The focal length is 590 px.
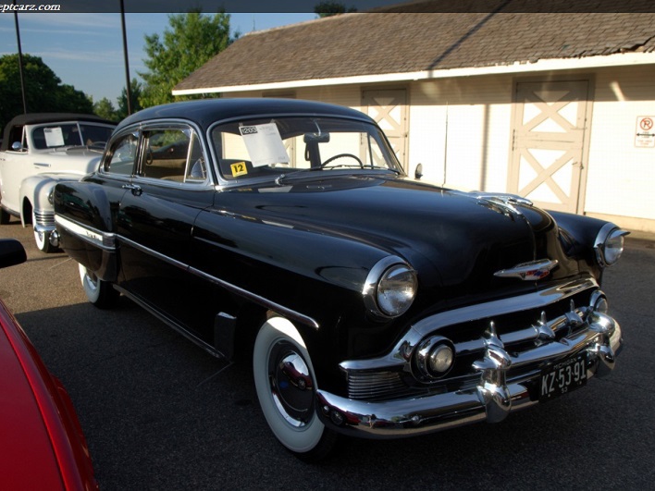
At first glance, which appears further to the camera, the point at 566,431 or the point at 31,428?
the point at 566,431

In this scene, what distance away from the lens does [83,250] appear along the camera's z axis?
4.89m

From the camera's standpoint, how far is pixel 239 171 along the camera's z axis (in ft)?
11.9

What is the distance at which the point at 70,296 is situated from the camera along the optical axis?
5606 mm

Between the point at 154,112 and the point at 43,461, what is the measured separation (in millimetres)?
3384

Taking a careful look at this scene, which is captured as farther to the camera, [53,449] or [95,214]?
[95,214]

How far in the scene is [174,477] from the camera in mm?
2704

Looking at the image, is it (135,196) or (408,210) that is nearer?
(408,210)

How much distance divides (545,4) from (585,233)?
32.1 feet

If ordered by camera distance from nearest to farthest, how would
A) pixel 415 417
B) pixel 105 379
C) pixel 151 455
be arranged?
pixel 415 417 → pixel 151 455 → pixel 105 379

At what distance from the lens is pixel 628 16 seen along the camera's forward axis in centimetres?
934

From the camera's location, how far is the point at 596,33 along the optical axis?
922 centimetres

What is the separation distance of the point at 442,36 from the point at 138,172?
9411 millimetres

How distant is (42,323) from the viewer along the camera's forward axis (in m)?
4.82

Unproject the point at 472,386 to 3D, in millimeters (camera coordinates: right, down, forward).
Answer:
(610, 596, 2468)

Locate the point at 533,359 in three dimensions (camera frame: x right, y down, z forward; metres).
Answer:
(0.90, 0.50, 2.57)

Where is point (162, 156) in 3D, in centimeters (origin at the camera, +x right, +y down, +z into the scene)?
(-119, -64, 422)

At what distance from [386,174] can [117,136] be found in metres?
2.41

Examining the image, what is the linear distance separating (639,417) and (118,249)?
3564mm

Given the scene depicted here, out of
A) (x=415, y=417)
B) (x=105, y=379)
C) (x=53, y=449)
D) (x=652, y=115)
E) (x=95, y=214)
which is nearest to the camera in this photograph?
(x=53, y=449)

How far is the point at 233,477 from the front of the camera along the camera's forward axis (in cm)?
270

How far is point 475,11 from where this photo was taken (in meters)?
12.7

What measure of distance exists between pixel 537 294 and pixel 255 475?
5.12 feet
